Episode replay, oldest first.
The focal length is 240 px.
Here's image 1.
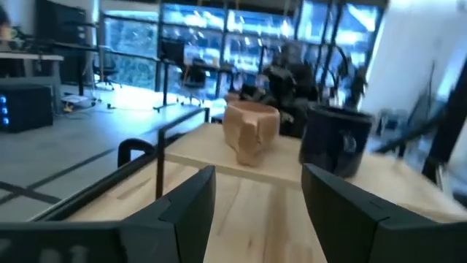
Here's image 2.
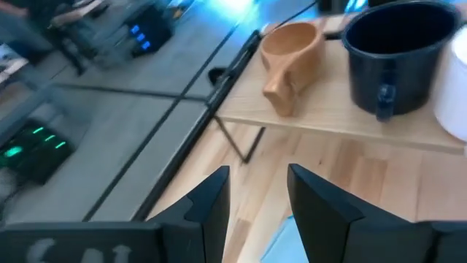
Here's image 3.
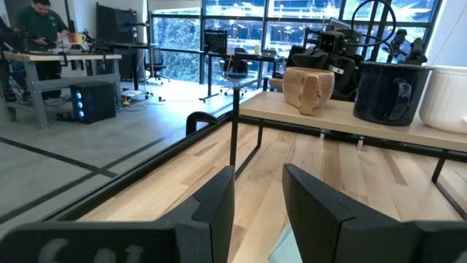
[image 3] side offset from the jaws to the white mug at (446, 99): right 26.7 centimetres
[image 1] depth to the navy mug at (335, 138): 30.6 centimetres
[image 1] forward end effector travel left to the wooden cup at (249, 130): 19.1 centimetres
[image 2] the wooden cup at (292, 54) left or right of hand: right
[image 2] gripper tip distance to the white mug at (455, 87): 20.7 centimetres
